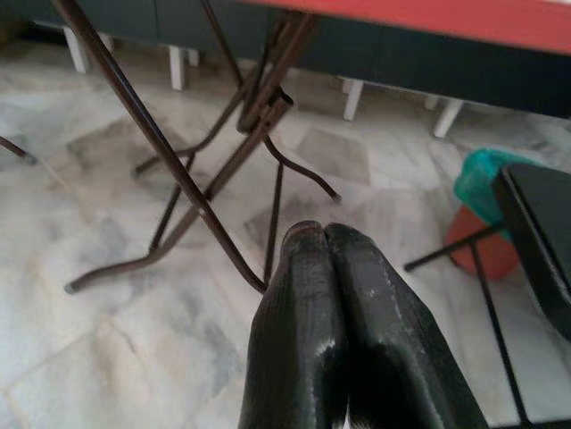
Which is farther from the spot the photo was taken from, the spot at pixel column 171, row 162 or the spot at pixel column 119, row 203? the spot at pixel column 119, row 203
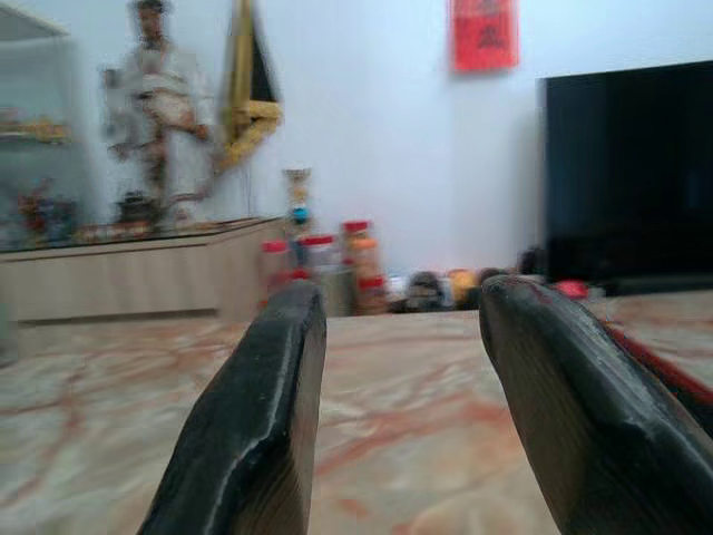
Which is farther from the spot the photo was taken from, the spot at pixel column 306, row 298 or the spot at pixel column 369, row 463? the spot at pixel column 369, row 463
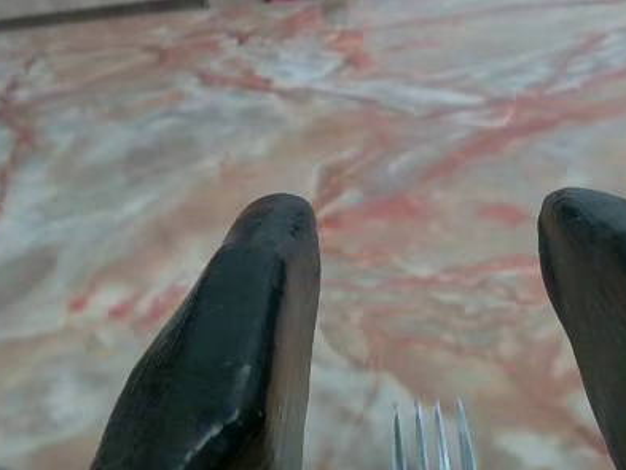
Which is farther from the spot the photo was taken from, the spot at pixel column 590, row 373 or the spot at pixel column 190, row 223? the spot at pixel column 190, row 223
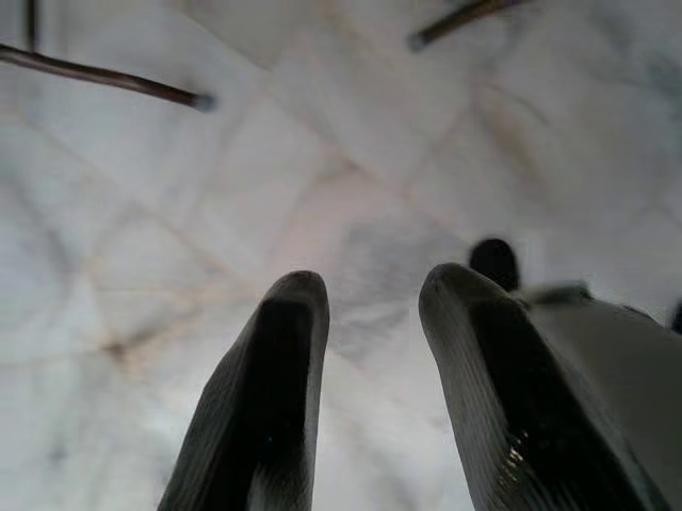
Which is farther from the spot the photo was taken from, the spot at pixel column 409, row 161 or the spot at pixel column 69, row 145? the spot at pixel column 69, row 145
